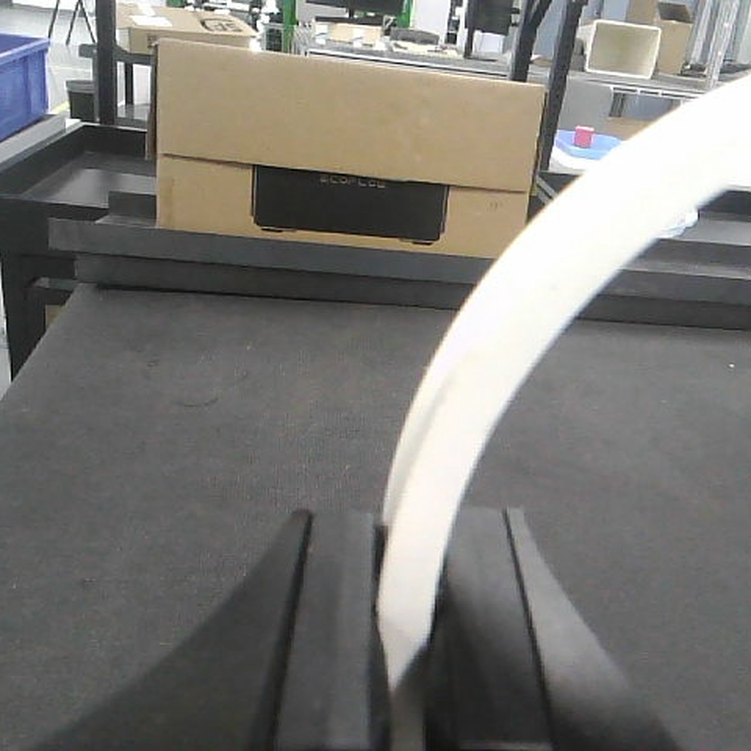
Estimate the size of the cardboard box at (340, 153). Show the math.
Actual span ≈ 44.8 cm
Opposite edges: (157, 133), (532, 174)
Span in the image = √((532 − 157)² + (174 − 133)²) = 377 px
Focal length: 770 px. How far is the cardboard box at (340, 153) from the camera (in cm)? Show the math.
Depth = focal length × actual span / span in the image = 770 × 44.8 / 377 = 91.5 cm
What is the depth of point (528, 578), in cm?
9.2
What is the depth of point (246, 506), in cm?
60.4
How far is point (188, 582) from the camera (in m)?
0.524
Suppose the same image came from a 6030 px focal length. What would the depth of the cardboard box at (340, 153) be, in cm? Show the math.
Depth = focal length × actual span / span in the image = 6030 × 44.8 / 377 = 716.6 cm
